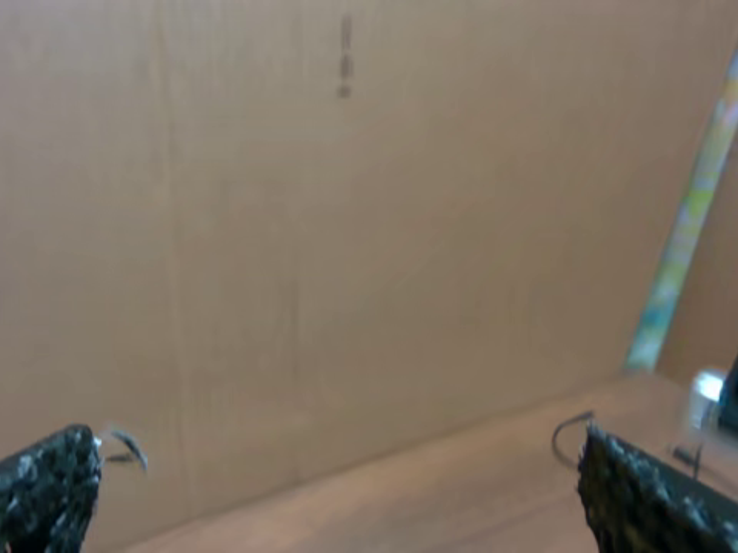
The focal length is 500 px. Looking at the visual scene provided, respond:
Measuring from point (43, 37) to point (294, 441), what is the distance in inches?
20.61

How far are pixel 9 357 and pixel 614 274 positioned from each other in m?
0.864

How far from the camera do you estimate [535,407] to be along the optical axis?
88.9 centimetres

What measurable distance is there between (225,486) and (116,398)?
7.75 inches

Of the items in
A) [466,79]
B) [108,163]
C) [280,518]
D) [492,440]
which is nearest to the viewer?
[108,163]

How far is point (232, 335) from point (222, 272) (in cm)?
7.9

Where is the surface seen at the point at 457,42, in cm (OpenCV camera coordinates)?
(9.8, -26.2, 56.1)

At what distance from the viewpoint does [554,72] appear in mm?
642

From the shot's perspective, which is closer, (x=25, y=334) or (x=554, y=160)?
(x=25, y=334)

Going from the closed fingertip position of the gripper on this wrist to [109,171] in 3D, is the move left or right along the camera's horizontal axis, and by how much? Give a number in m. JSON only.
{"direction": "left", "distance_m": 0.232}

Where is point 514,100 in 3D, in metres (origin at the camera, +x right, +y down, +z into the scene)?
(0.180, -0.219, 0.629)

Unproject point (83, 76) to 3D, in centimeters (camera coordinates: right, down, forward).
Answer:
(-24.1, -17.0, 40.9)

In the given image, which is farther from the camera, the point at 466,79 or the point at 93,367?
the point at 466,79

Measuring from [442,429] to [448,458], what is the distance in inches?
1.91

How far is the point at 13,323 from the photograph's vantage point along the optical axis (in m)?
0.450

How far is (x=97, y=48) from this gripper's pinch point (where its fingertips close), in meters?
0.444

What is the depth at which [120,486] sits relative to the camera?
0.563m

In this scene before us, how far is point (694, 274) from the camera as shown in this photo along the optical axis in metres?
0.912

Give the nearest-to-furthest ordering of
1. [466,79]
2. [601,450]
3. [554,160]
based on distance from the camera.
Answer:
1. [601,450]
2. [466,79]
3. [554,160]

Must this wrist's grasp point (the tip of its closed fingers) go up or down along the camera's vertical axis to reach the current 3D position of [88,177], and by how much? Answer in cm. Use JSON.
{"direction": "up", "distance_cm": 12.3}

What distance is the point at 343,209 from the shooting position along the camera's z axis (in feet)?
1.883

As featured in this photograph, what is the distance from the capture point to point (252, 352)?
585 millimetres

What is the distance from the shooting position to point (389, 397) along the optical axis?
0.717 m

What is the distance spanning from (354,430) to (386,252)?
0.266 meters

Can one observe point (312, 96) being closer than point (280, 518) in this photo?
Yes

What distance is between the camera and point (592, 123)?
0.708m

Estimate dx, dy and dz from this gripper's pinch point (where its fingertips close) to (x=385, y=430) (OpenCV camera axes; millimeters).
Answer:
(28, 193, 642)
